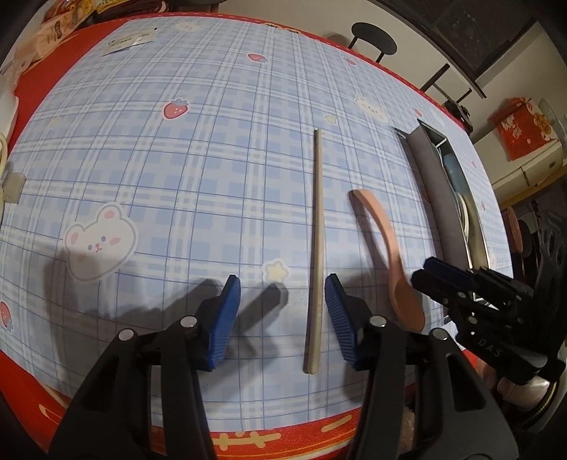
In camera coordinates, the spot at pixel (303, 239) has a depth of 7 inches.
In this image, the depth of the spot at pixel (302, 400) is roughly 5 inches.
From where the picture was taken, the spot at pixel (306, 231) is about 7 inches away.
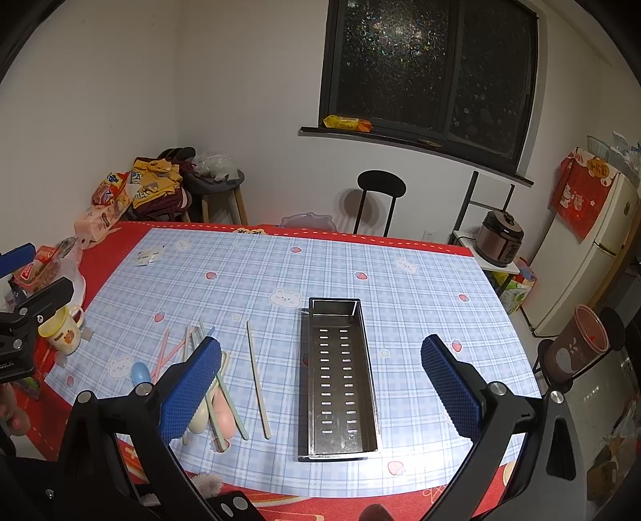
In camera coordinates, the spot at pixel (360, 134) has a depth of 45 inches.
In this image, the depth of the spot at pixel (176, 143) is roughly 45 inches.
From where the picture was taken, the spot at pixel (376, 340) is about 17 inches away.
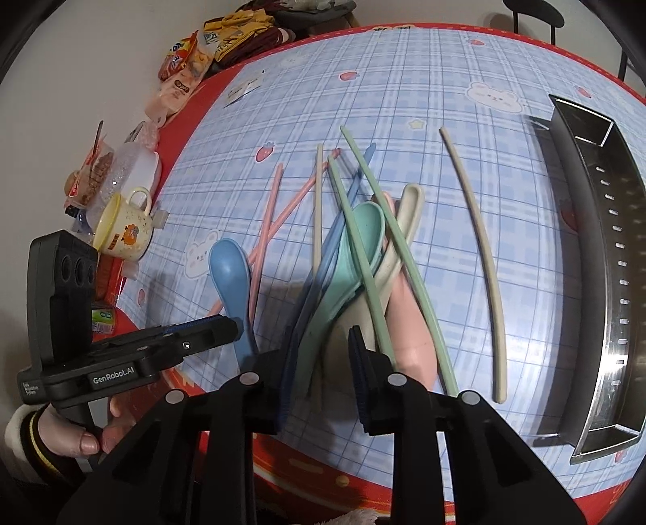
In camera coordinates, the spot at pixel (432, 118) has a depth of 8 inches.
In this image, the depth of the spot at pixel (343, 459) is roughly 6 inches.
From where the picture was taken, the spot at pixel (304, 146) is about 10 inches away.
